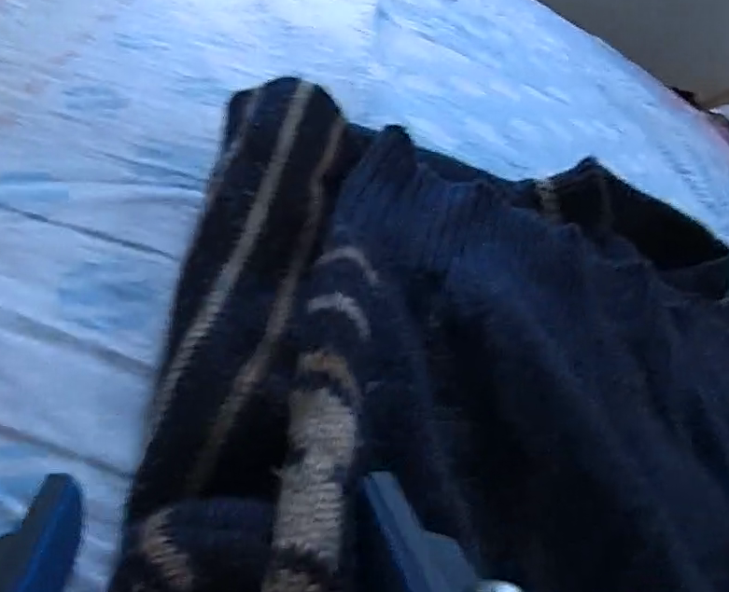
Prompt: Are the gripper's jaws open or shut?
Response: The jaws are open, with a gap between them.

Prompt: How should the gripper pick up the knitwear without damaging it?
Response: Pinch a thick fold of the fabric gently and lift slowly so the knit doesn't snag or stretch.

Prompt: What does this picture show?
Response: A dark knitted garment with beige stripes and patterning lies on a pale blue and white sheet, with the gripper's blue jaws at the bottom edge.

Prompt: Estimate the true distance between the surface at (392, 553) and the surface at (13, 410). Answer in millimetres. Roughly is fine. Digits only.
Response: 99

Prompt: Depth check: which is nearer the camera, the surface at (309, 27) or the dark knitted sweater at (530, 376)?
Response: dark knitted sweater at (530, 376)

